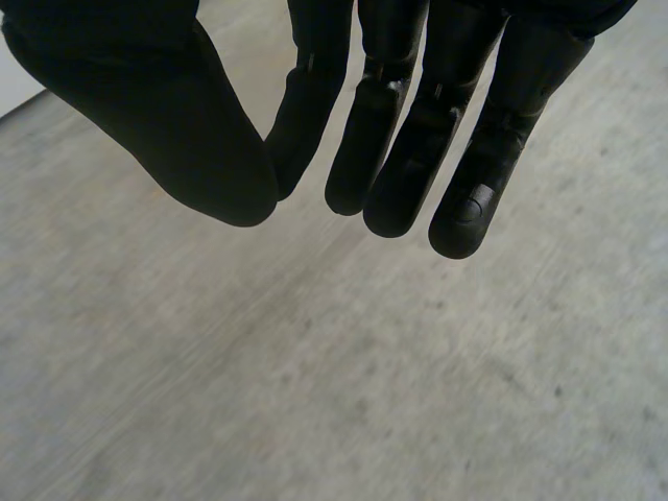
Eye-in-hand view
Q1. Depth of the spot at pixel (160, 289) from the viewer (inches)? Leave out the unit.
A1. 23.6

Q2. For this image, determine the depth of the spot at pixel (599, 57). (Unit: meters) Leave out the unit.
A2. 0.730

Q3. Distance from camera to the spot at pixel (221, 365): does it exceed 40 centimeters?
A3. Yes

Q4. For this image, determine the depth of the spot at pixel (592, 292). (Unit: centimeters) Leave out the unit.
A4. 56.9

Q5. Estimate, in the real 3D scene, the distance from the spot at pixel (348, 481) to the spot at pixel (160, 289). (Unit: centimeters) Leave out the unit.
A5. 36.4

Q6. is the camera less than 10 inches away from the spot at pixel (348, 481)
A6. No

